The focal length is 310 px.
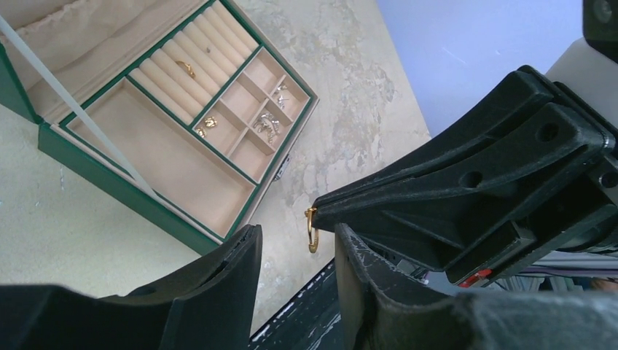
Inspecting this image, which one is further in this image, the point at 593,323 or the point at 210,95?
the point at 210,95

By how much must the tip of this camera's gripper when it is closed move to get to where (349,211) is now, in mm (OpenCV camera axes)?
(26, -8, 12)

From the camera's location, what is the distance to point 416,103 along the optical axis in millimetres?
706

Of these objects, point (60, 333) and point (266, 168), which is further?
point (266, 168)

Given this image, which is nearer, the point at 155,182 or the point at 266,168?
the point at 155,182

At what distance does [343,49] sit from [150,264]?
461 millimetres

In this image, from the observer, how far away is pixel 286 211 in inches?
16.08

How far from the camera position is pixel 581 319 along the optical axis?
0.03 metres

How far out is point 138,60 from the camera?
0.864 feet

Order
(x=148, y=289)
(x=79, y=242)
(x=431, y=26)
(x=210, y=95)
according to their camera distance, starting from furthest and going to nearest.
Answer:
1. (x=431, y=26)
2. (x=210, y=95)
3. (x=79, y=242)
4. (x=148, y=289)

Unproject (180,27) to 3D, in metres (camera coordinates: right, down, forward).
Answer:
(-0.127, -0.143, 0.295)

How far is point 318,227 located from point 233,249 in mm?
70

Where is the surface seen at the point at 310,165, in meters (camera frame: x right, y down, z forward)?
(-0.004, -0.019, 0.453)

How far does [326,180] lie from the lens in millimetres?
466

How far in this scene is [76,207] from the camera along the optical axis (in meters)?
0.26

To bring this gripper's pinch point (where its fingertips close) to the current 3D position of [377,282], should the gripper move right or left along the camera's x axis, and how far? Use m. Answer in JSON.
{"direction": "right", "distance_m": 0.024}

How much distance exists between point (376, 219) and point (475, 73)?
23.59 inches

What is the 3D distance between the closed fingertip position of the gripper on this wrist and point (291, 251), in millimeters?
263

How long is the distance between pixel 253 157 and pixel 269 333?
0.20m

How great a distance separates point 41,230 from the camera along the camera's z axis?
0.24m

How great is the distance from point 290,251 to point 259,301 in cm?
7.1

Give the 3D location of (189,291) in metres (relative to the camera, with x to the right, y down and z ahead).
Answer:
(-0.028, 0.026, 0.071)

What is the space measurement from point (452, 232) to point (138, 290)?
146mm

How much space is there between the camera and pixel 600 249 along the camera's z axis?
0.17 m

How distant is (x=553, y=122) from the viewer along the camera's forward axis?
12.0cm

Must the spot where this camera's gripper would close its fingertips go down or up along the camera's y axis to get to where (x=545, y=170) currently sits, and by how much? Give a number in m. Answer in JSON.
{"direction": "up", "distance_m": 0.028}

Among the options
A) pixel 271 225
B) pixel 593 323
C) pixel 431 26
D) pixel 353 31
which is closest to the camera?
pixel 593 323
